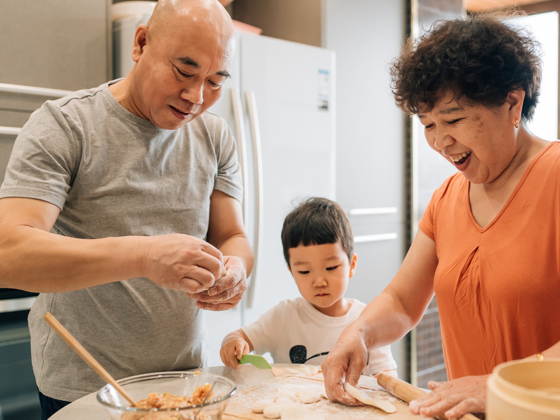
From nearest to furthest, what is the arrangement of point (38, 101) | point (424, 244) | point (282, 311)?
point (424, 244) < point (282, 311) < point (38, 101)

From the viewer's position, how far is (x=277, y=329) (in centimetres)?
146

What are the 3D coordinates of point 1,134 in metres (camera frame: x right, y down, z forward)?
(-0.98, -0.26, 1.87)

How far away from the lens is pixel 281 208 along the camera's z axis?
2266 millimetres

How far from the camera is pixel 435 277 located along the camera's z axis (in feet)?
3.48

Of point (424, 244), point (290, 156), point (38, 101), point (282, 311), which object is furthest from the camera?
point (290, 156)

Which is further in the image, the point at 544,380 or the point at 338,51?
the point at 338,51

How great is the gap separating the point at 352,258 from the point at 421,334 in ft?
5.15

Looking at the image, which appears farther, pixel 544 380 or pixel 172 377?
pixel 172 377

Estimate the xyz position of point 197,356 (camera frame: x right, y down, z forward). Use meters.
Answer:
(-0.19, 0.34, 1.21)

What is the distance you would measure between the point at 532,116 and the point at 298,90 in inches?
55.7

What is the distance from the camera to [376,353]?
1327 mm

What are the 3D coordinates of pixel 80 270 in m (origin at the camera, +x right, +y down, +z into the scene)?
(-0.33, 0.10, 0.89)

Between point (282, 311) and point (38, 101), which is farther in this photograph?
point (38, 101)

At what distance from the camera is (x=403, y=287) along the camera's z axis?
113cm

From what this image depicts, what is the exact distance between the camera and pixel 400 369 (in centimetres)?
288

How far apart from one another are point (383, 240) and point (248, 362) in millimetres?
1784

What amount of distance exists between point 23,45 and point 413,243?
62.0 inches

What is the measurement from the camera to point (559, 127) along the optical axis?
3.12 m

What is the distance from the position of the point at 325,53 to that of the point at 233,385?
75.3 inches

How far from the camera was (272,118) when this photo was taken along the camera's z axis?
2241 mm

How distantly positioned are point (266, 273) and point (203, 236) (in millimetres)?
989

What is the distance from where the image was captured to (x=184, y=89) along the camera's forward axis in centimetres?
109
